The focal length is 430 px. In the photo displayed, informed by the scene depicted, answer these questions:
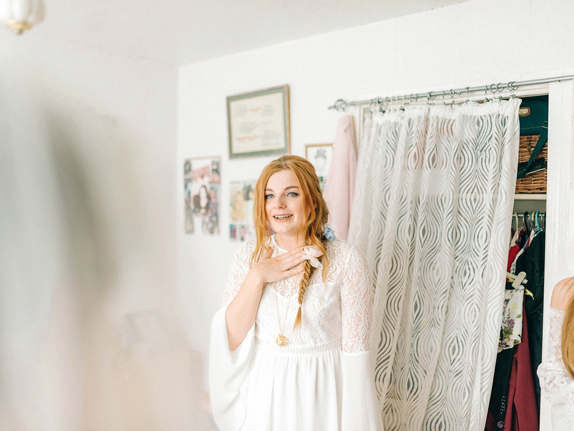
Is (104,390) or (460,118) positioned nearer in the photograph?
(104,390)

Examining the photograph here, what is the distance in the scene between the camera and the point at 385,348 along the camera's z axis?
1.44m

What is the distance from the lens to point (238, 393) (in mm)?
1047

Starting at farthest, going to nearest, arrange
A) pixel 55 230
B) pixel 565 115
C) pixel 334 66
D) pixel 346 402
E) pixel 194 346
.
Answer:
1. pixel 334 66
2. pixel 565 115
3. pixel 346 402
4. pixel 194 346
5. pixel 55 230

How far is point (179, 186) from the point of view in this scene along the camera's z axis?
70 centimetres

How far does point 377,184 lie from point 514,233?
521mm

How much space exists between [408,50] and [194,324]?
50.9 inches

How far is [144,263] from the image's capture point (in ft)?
2.14

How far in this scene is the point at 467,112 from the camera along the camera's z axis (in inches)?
55.6

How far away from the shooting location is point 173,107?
0.69 meters

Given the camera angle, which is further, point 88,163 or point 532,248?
point 532,248

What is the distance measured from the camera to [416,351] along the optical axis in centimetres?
142

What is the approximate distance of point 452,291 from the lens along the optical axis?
140cm

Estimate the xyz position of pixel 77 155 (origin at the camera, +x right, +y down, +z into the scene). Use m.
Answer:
(-0.28, -0.08, 0.58)

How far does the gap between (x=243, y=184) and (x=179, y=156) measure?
4.28 feet

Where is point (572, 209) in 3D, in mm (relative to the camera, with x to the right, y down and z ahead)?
(795, -16, 1206)

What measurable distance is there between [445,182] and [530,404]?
750mm

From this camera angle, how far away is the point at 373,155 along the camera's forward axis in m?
1.57

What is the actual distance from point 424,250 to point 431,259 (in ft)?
0.12

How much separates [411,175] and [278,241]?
0.63m

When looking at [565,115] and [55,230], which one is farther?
[565,115]

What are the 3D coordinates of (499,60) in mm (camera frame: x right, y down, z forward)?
(682, -498, 1392)

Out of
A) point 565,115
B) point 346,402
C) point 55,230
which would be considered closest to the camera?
point 55,230
